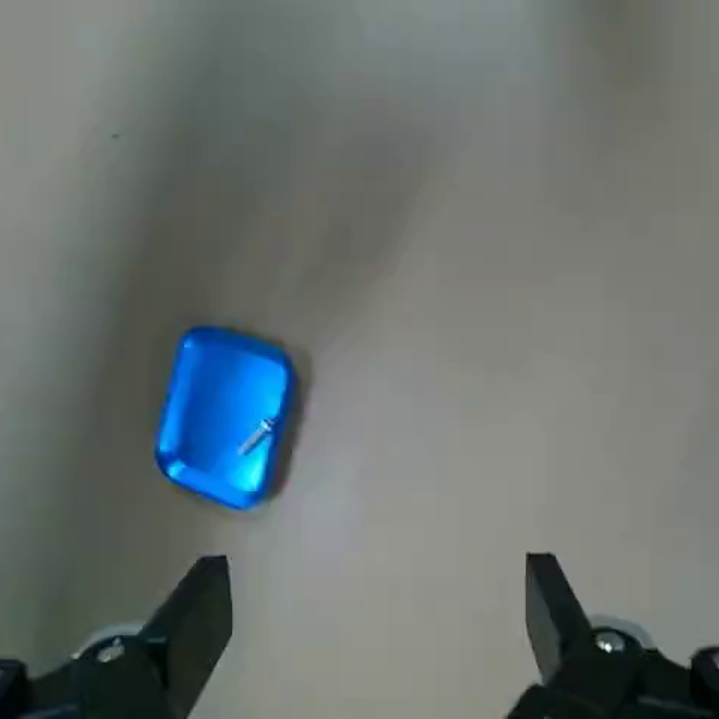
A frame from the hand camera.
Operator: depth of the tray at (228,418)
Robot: 14.9 in.
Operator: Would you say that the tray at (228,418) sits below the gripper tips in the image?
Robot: No.
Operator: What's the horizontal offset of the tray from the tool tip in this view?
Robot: Left by 4.5 in.
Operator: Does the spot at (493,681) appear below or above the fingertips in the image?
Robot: Below.
